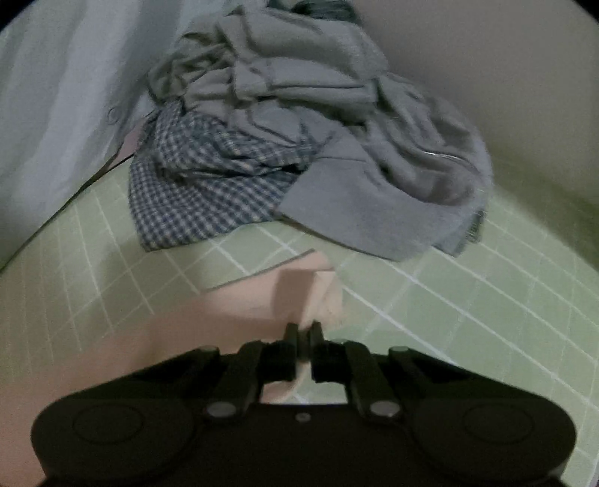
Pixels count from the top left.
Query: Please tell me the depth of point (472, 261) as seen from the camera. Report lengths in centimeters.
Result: 20.1 cm
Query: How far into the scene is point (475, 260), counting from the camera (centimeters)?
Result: 20.1 cm
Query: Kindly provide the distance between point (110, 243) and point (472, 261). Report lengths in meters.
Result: 0.351 m
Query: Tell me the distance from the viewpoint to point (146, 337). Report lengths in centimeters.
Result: 17.7 cm
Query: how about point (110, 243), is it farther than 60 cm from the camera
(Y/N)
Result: N
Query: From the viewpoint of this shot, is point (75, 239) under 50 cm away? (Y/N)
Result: Y
